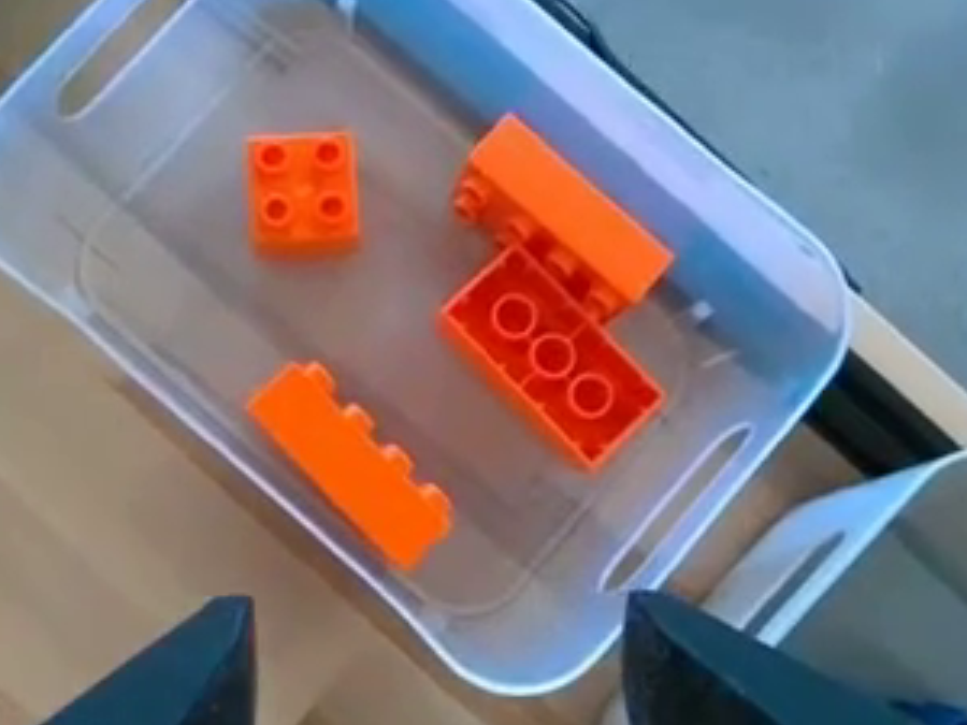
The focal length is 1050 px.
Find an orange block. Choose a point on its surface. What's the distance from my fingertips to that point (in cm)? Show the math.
Where the fingertips would meet: pixel (453, 637), depth ≈ 10.9 cm
Orange block: pixel (401, 507), depth ≈ 29.3 cm
Ahead = object depth - fingertip depth = 29.3 - 10.9 = 18.4 cm
Right of the fingertips ≈ 0.3 cm
Down from the fingertips ≈ -0.5 cm
Straight-line distance = sqrt(ahead^2 + right^2 + down^2) = sqrt(18.4^2 + 0.3^2 + (-0.5)^2) = 18.4 cm
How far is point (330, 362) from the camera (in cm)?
33.4
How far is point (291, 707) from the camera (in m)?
0.325
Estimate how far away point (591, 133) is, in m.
0.290
